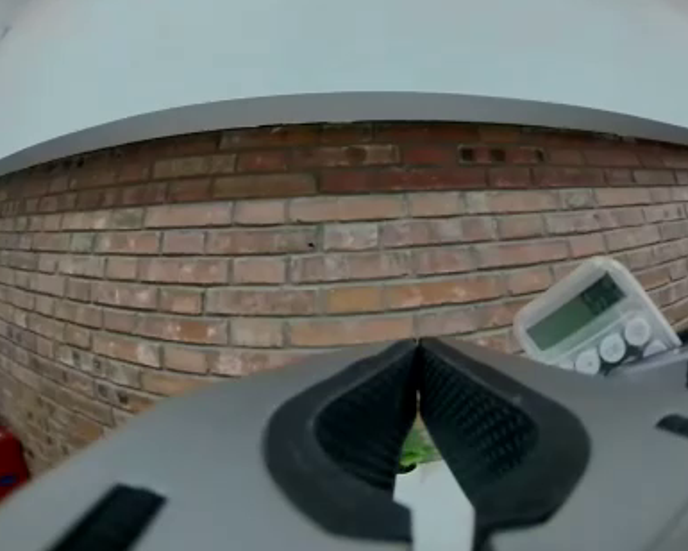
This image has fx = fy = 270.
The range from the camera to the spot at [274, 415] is 3 in.
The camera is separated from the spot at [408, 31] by 15 in.
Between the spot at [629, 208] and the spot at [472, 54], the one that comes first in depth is the spot at [472, 54].
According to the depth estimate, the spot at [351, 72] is 15 in from the camera.
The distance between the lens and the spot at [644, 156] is 16 in.
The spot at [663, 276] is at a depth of 16 in.
